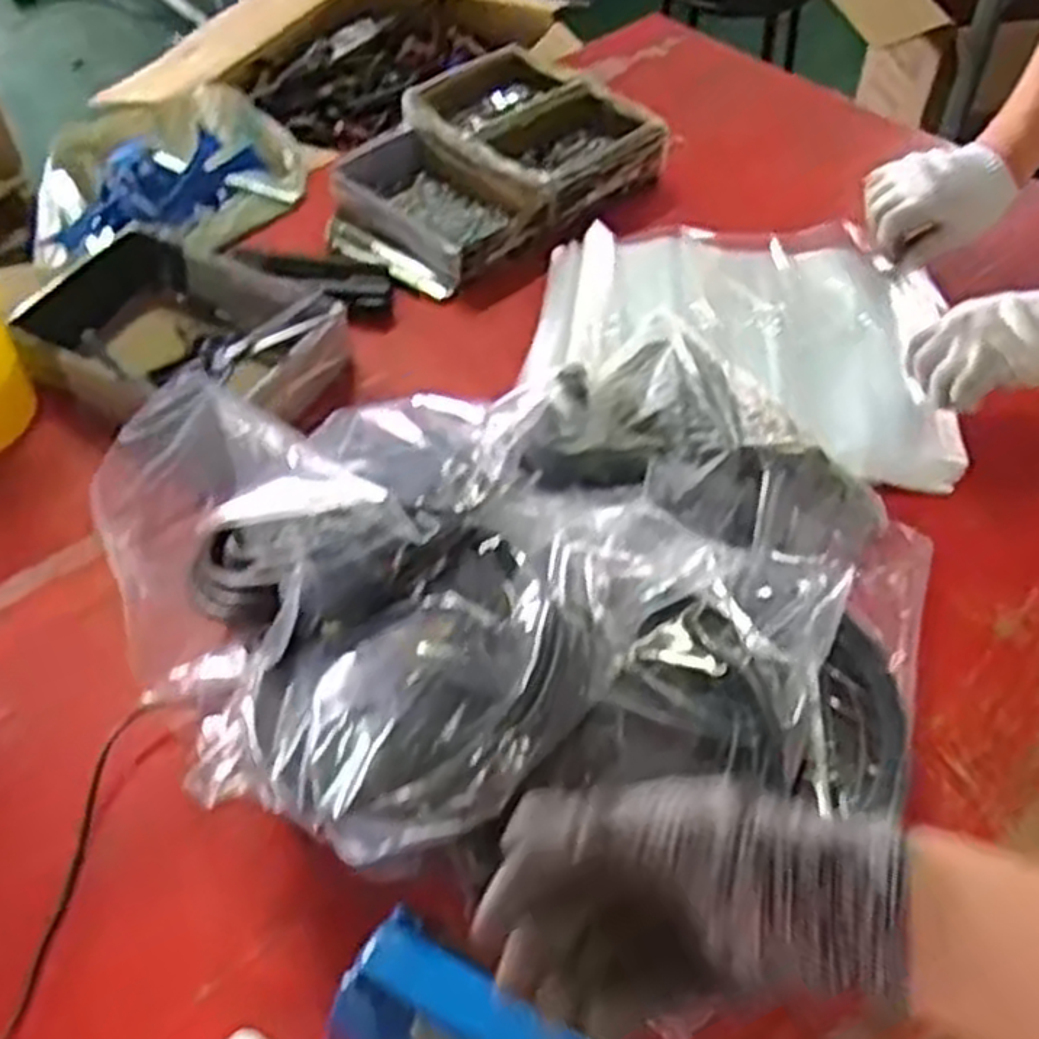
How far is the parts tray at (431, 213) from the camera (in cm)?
111.2
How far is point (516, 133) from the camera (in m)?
1.147
